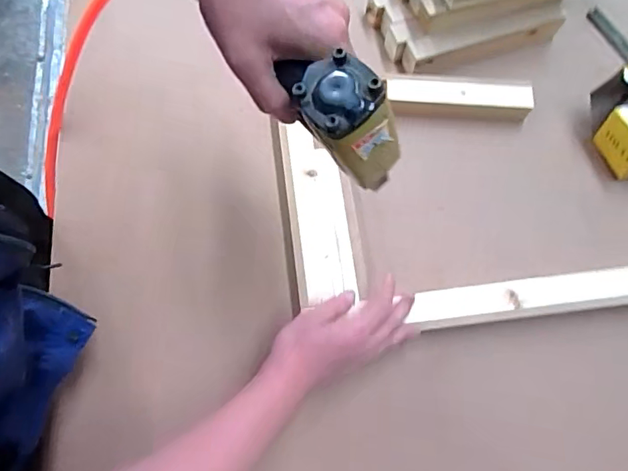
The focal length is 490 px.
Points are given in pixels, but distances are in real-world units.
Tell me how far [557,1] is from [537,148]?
208 mm

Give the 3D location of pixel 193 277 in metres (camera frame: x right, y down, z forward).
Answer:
(-0.147, 0.051, 0.599)

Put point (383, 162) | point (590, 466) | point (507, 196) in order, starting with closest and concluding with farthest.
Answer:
point (383, 162) → point (590, 466) → point (507, 196)

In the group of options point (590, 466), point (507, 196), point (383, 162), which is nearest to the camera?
point (383, 162)

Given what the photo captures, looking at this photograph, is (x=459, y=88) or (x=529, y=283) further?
(x=459, y=88)

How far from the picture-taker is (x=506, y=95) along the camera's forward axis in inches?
24.60

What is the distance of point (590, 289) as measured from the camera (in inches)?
21.59

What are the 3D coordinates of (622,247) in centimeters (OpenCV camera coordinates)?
(36.7, 1.4, 59.9)

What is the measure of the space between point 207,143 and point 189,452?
37.6 centimetres

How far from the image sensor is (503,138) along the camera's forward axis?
0.636 metres

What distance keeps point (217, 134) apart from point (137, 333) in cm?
25.8

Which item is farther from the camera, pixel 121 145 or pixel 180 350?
pixel 121 145

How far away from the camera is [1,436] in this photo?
35.0cm

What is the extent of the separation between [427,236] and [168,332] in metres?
0.321

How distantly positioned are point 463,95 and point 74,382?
0.569 meters

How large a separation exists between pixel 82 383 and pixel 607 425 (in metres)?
0.564

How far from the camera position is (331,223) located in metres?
0.565

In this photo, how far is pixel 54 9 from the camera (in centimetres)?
159.9

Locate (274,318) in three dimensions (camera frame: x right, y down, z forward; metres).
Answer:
(-0.047, 0.098, 0.586)

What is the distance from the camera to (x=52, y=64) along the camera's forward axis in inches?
61.17

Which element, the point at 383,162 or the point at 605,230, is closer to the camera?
the point at 383,162

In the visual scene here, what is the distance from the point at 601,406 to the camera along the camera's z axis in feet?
1.790

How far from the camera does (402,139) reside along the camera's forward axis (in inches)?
23.82
